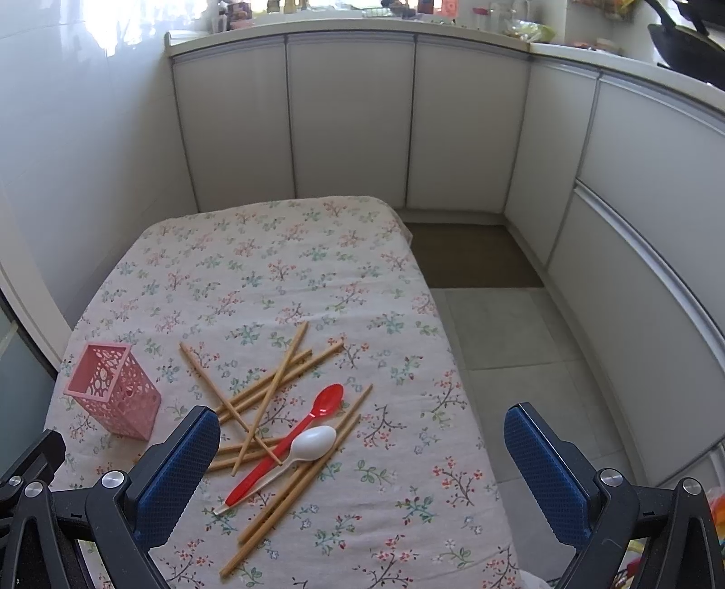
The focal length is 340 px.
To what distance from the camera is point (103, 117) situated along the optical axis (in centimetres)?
52.1

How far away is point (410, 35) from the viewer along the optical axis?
0.77m

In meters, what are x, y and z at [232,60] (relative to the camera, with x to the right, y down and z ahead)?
(-0.410, -0.757, 0.784)

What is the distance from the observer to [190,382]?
0.39 m

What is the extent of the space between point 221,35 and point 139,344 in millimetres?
932

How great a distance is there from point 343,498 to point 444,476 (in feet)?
0.34

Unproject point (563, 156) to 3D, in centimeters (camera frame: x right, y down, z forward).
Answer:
(56.1, -42.0, 76.4)

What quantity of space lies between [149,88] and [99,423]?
909mm

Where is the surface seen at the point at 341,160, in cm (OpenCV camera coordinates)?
(-7.7, -48.5, 105.8)

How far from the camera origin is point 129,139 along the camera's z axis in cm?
65.4

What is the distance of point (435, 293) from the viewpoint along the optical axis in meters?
0.99

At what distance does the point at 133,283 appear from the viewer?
20.71 inches

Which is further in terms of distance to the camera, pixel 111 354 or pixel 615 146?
pixel 615 146

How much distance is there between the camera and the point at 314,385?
0.39 metres

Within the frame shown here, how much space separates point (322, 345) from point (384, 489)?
20.1 cm

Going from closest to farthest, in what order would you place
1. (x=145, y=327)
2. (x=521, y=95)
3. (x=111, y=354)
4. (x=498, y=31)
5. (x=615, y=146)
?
(x=111, y=354) → (x=145, y=327) → (x=615, y=146) → (x=521, y=95) → (x=498, y=31)

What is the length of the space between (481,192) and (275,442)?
1133mm

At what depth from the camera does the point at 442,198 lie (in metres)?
1.17

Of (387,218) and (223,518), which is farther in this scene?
(387,218)

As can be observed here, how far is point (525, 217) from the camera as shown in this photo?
1.06 m

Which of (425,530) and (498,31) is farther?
(498,31)

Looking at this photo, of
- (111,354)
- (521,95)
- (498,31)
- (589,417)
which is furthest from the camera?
(498,31)
